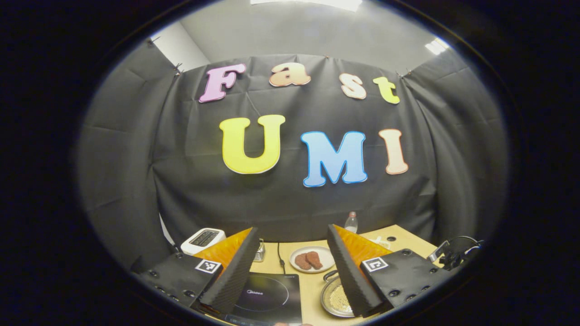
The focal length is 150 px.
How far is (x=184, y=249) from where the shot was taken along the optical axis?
34.7 cm

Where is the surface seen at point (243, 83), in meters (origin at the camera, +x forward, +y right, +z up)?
(0.801, -0.312, 0.622)

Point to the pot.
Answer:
[335, 297]

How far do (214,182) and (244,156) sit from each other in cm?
24.4

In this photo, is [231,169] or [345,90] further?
[345,90]

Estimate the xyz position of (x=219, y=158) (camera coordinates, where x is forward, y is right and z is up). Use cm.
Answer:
(73.2, -38.1, 3.6)

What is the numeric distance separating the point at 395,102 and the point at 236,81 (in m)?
1.211

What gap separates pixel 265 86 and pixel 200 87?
0.513 meters

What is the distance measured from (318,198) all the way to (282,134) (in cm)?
44.0

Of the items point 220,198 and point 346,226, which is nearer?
point 346,226

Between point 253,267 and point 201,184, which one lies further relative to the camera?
point 201,184

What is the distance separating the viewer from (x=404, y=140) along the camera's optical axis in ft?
2.508

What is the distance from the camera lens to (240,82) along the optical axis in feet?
2.630

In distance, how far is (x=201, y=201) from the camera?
0.718 metres

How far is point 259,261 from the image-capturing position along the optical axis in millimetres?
534

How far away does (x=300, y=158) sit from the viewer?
75.3 cm

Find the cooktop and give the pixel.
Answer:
[268,297]

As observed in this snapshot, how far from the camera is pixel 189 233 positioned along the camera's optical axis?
69.2cm

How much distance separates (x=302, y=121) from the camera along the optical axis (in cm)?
77.5
